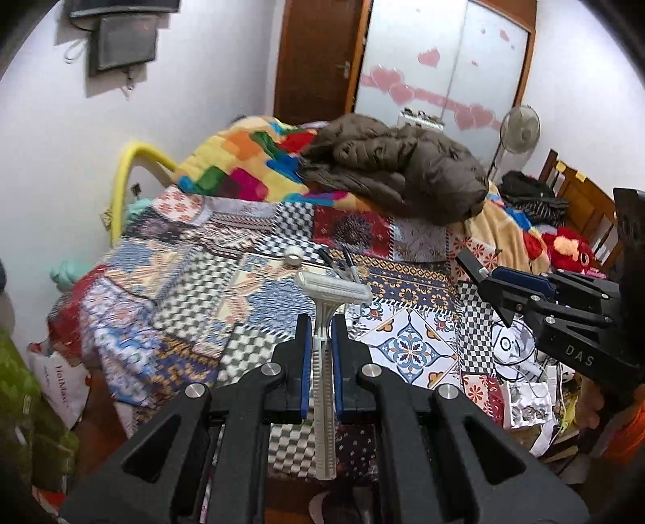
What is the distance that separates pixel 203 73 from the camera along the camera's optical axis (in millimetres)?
1206

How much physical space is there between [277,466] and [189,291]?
358 mm

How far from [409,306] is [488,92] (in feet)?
7.480

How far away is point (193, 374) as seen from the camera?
1.027 feet

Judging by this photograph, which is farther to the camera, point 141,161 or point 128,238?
point 141,161

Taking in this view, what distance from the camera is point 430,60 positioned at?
4.621 ft

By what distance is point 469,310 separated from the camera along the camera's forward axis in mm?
523

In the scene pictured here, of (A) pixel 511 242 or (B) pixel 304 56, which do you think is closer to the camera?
(A) pixel 511 242

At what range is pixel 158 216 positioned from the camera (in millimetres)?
597

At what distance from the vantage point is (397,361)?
368mm

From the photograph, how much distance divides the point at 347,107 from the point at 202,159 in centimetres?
163.6

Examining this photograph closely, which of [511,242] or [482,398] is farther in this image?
[511,242]

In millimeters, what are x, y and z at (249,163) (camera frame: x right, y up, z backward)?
(-231, 302, -716)

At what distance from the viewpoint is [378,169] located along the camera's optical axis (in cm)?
58.6

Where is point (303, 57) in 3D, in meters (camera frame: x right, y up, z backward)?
(-0.209, 2.195, -2.017)

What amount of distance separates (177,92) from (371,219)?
4.752ft

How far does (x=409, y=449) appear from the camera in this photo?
0.045m
